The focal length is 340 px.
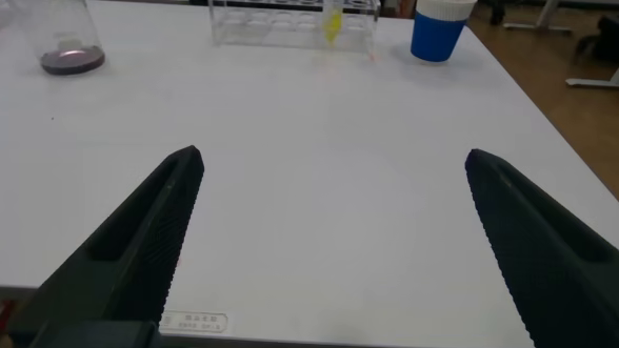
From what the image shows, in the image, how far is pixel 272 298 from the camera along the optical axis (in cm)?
22.9

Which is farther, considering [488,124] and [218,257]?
[488,124]

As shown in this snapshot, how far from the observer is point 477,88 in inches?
17.94

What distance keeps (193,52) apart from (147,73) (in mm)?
80

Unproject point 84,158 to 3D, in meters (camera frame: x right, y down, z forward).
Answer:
(-0.211, -0.015, 0.318)

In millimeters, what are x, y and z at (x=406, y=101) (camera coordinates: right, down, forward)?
(121, -90, 423)

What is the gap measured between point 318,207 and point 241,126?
5.41 inches

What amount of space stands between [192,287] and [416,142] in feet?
0.848

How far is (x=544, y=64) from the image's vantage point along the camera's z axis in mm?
2227

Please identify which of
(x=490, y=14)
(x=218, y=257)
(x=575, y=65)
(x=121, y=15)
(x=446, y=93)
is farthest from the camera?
(x=490, y=14)

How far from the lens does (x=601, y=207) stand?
30.6 cm

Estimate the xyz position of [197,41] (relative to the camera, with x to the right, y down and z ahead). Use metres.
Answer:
(-0.171, -0.202, 0.519)

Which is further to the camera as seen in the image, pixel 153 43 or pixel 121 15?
pixel 121 15

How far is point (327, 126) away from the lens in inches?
14.79

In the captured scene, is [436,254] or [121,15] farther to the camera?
[121,15]

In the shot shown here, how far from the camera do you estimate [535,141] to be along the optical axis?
1.227 feet

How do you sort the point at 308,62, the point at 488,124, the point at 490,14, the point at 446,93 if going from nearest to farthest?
1. the point at 488,124
2. the point at 446,93
3. the point at 308,62
4. the point at 490,14

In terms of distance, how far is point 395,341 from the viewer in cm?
21.2

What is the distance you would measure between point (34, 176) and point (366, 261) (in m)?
0.296

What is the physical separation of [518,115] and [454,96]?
0.255ft

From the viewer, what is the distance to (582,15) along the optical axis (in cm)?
304.8

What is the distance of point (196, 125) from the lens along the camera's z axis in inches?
14.37

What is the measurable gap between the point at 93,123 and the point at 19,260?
167 millimetres
